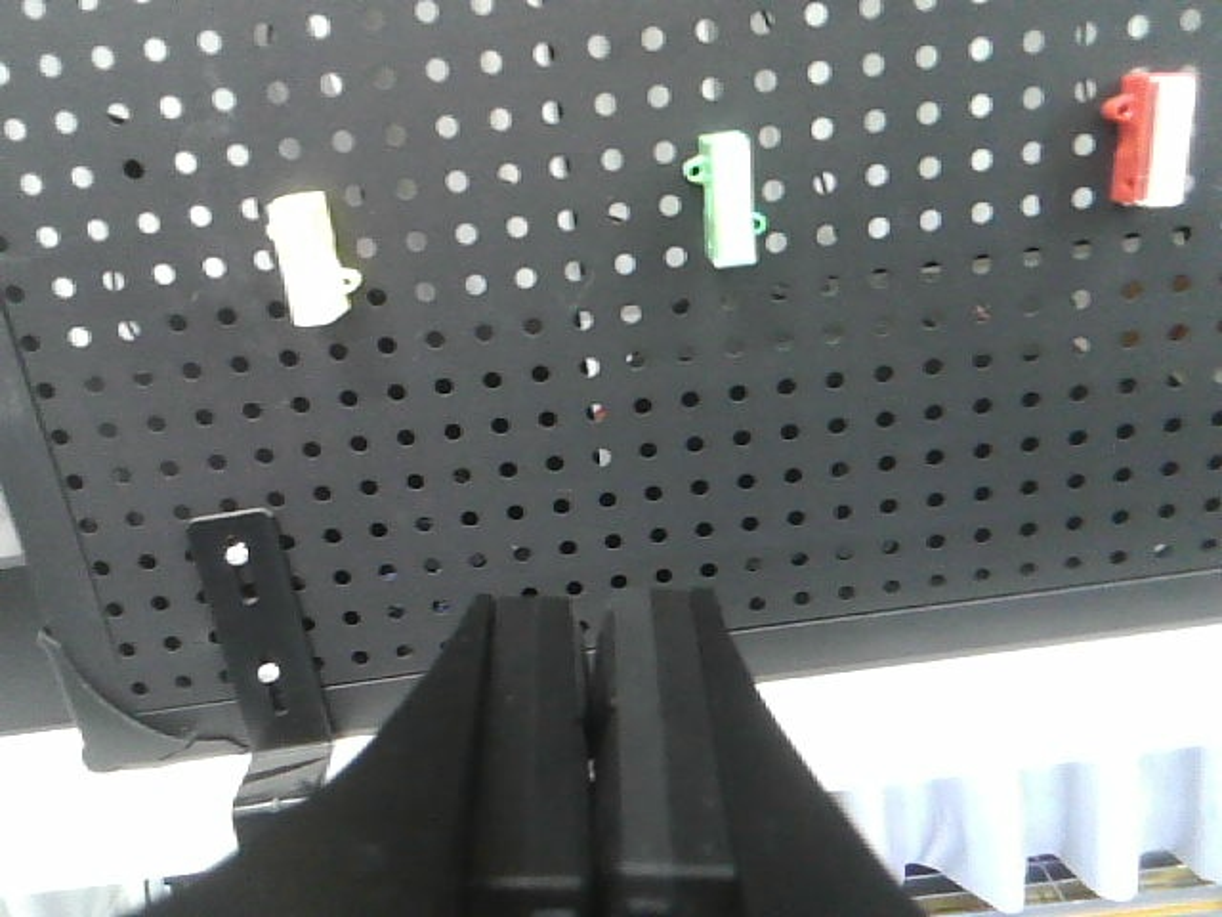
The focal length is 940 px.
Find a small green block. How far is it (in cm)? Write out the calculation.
Location: (726, 191)
Endpoints: (714, 132), (729, 266)
Size in the image = √((729 − 714)² + (266 − 132)²) = 135 px
Real size ≈ 4.0 cm
Distance = focal length × real size ÷ size in the image = 940 × 4.0 ÷ 135 = 27.9 cm
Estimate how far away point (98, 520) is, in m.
0.318
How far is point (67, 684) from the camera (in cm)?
33.7
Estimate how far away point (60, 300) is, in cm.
29.5
